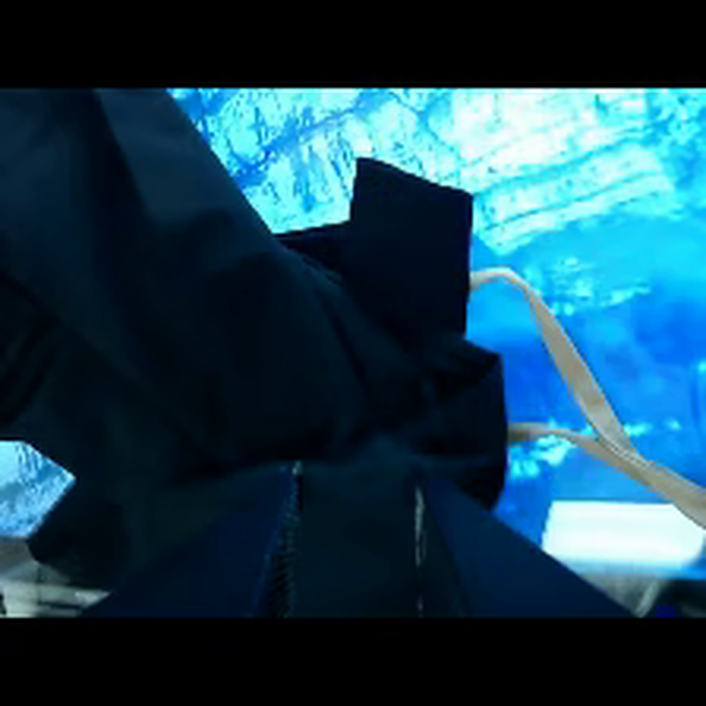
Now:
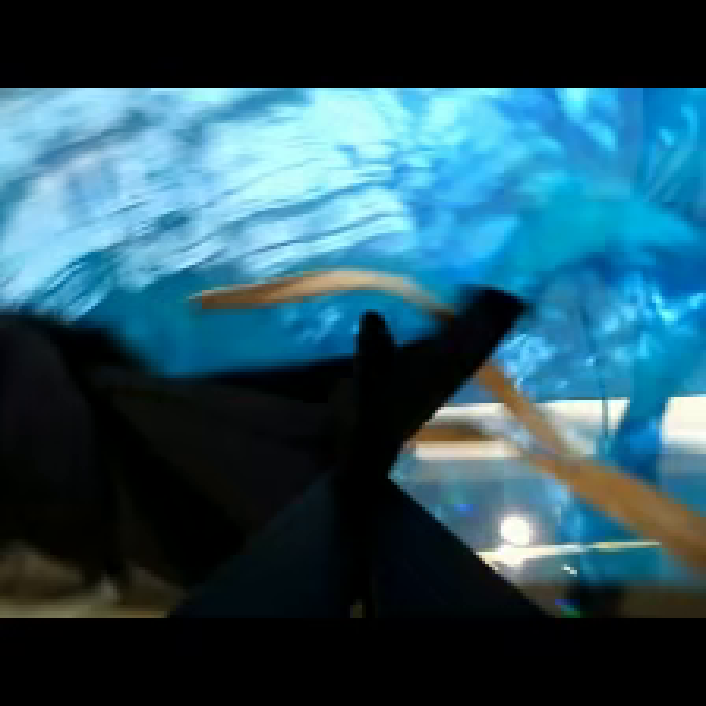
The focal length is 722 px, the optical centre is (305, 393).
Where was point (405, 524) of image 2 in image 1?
on the gripper
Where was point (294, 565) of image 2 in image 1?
on the gripper
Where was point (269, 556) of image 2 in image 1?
on the gripper
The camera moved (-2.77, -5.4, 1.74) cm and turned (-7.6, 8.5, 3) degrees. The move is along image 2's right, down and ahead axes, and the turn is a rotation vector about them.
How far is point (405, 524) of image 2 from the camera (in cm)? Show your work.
Same point in image 1: it moves with the camera, so can't triangulate
Depth by eye: about 13.0 cm
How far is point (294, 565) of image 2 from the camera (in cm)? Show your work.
Same point in image 1: it moves with the camera, so can't triangulate
Depth by eye: about 11.4 cm
